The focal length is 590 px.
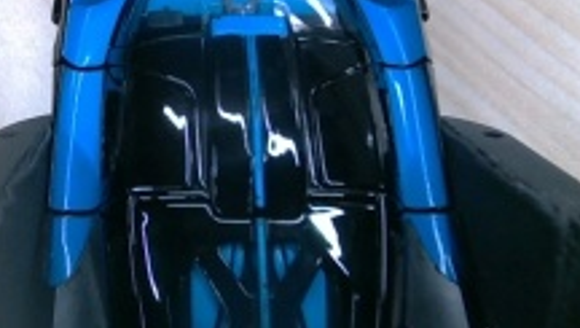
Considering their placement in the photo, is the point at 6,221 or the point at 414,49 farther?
the point at 414,49

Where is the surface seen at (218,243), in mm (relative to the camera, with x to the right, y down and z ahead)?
(-9, 10, 71)

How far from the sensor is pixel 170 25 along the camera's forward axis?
0.079m

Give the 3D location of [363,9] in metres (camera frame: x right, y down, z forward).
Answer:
(0.011, -0.023, 0.088)

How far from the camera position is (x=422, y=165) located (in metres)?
0.083

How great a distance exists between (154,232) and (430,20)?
0.089m

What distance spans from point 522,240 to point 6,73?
9.8cm

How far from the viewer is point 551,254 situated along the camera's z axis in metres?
0.071

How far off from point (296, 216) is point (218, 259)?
0.43 inches

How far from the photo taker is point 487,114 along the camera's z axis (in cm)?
12.8

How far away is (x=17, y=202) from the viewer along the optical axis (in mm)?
68

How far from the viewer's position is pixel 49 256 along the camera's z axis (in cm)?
7.2

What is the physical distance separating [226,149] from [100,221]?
0.061 feet

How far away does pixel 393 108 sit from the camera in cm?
8.4

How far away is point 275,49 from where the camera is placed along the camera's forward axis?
78mm

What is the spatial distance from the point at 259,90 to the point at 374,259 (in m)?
0.025

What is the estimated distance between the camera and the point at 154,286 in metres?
0.069

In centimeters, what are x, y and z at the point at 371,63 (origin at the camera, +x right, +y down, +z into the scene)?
(1.1, -1.4, 8.4)
